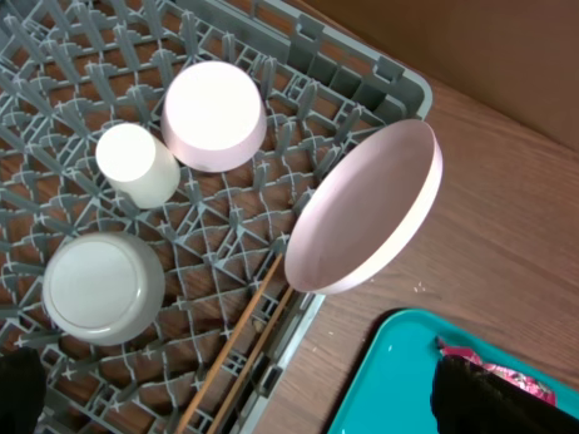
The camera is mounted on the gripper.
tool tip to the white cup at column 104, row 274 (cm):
30.9
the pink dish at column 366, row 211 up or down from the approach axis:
down
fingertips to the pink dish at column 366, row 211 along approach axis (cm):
28.4
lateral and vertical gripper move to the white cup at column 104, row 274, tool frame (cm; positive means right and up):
-12.6, -13.3
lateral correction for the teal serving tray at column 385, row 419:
right
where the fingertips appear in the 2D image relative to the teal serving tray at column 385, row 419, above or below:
above
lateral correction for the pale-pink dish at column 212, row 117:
left
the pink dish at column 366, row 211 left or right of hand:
right
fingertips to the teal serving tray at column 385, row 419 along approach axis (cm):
24.1
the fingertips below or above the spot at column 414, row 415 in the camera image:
above
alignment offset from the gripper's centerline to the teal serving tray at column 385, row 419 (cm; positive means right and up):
16.2, -32.0
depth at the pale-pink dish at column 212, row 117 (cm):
41.3
